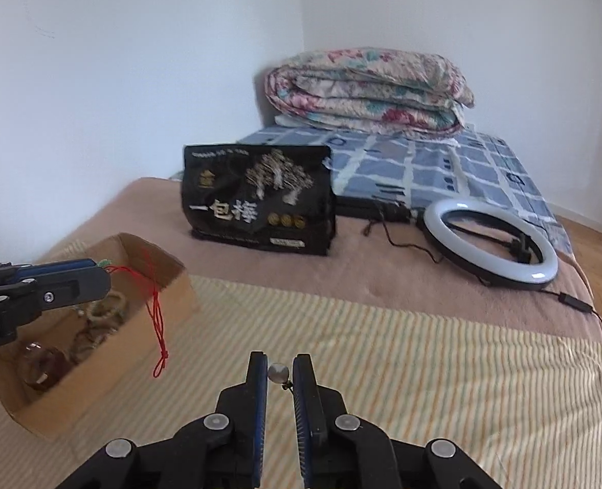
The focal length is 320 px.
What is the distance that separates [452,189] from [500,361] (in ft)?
1.685

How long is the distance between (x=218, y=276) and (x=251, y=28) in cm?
103.6

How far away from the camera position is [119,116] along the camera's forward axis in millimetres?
610

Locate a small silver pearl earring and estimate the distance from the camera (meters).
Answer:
(278, 372), 0.122 meters

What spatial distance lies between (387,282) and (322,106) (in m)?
0.875

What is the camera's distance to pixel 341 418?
0.071m

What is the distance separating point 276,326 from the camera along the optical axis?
0.339m

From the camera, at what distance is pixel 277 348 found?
1.029 feet

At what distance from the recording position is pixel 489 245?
0.458 metres

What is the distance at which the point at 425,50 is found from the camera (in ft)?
3.928

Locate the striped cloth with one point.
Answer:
[425, 384]

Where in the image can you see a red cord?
[158, 317]

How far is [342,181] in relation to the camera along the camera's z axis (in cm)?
71.0

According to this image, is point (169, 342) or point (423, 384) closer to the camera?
point (423, 384)

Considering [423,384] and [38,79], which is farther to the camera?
[38,79]

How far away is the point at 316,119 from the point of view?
1118 mm

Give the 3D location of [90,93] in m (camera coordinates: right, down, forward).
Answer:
(-0.442, -0.347, 0.517)

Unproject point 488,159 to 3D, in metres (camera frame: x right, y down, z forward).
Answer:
(0.660, -0.311, 0.940)

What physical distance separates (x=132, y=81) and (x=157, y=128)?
155mm

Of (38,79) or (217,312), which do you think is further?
(38,79)
